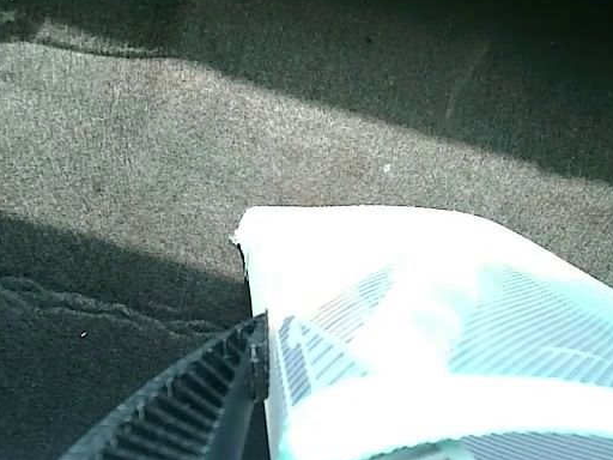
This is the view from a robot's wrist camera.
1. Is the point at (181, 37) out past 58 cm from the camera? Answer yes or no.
No.
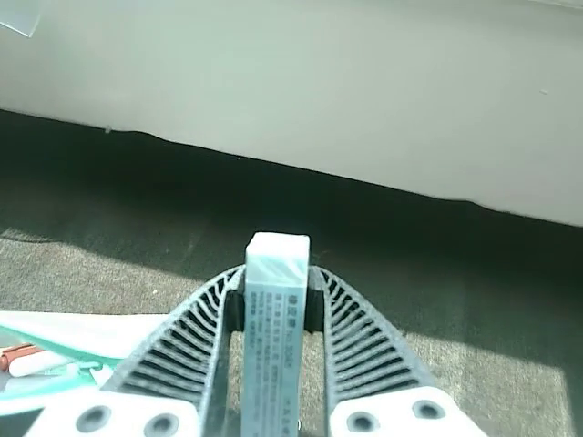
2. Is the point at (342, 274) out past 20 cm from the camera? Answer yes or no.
Yes.
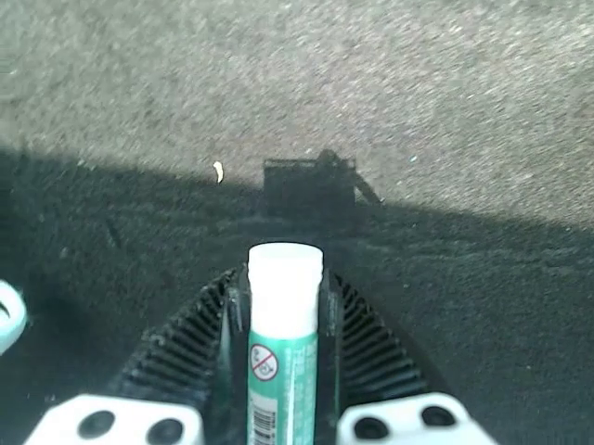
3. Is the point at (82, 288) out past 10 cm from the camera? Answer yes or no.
Yes.
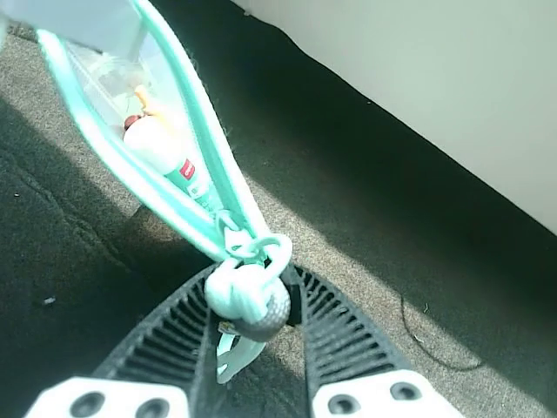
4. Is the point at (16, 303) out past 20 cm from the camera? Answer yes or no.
Yes.
